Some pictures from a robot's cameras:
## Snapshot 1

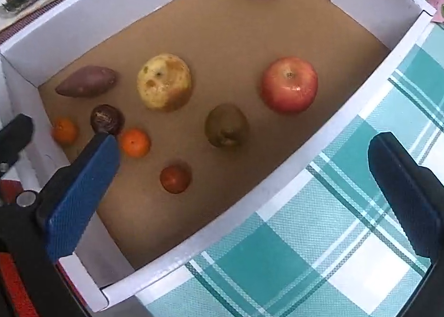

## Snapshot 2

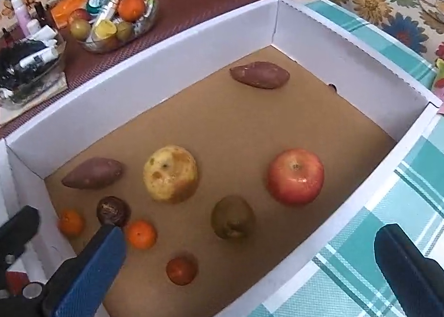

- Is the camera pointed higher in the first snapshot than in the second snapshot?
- No.
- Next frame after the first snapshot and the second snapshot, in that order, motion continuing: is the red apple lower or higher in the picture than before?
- Lower.
